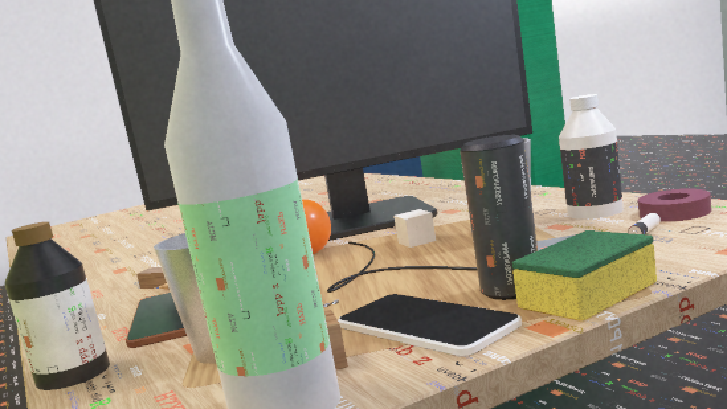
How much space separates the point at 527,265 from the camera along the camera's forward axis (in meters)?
0.552

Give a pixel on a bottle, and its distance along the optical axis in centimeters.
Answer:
(589, 162), 80.4 centimeters

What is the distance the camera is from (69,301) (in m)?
0.569

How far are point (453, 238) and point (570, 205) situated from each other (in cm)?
14.1

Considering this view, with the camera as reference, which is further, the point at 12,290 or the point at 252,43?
the point at 252,43

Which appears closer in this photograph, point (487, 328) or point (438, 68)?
point (487, 328)

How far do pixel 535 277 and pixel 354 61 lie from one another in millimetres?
537

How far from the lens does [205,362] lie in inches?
22.45

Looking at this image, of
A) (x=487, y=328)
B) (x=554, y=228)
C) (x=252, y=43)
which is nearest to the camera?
(x=487, y=328)

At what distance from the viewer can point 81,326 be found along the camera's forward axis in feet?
1.893

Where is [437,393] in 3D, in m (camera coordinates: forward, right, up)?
(0.453, 0.048, -0.123)

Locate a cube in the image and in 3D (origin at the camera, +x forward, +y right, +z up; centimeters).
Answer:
[415, 228], at (83.1, 6.1, -2.8)

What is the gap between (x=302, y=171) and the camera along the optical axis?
3.299 feet

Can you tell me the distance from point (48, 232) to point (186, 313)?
0.447ft

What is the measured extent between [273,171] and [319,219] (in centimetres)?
44.1

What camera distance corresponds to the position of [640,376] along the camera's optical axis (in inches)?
73.45

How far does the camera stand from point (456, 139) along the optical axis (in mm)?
1038

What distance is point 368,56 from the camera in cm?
99.9

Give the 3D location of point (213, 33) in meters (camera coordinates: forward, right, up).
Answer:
(0.412, -0.087, 0.099)
